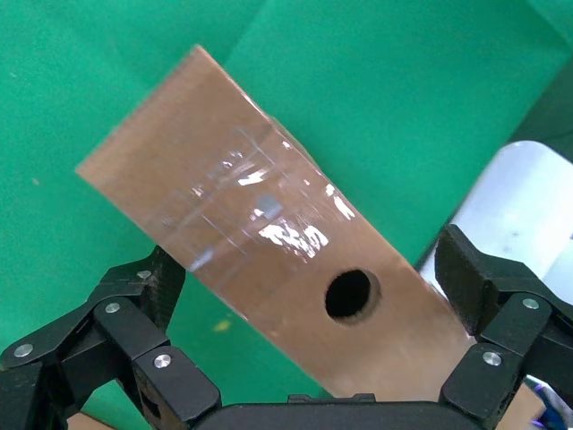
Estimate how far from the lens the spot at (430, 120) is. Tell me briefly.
The camera is 39.1 centimeters from the spot at (430, 120).
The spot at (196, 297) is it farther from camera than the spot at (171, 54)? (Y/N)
Y.
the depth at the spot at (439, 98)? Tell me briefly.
I'd say 38.7 centimeters.
